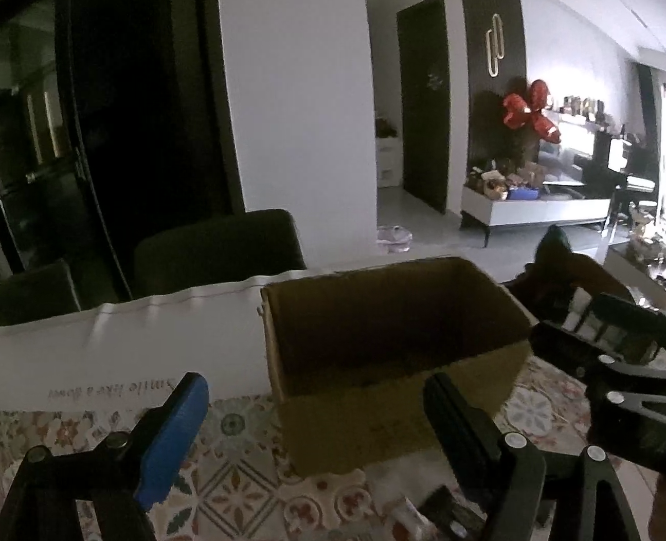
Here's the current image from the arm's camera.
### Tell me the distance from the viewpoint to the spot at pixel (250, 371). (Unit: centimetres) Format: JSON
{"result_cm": 41.0}

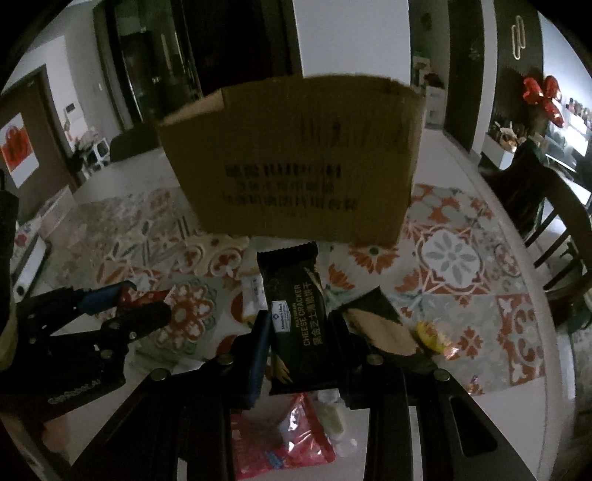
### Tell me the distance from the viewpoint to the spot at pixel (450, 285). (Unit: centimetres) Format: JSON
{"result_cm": 18.6}

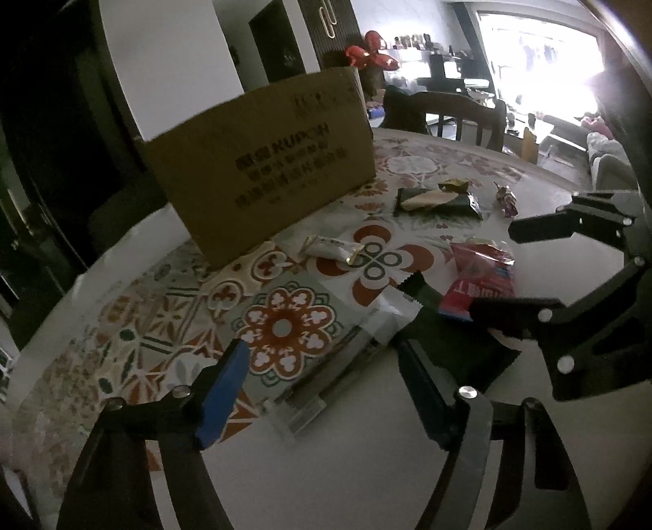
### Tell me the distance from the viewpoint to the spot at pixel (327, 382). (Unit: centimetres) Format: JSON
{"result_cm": 12.5}

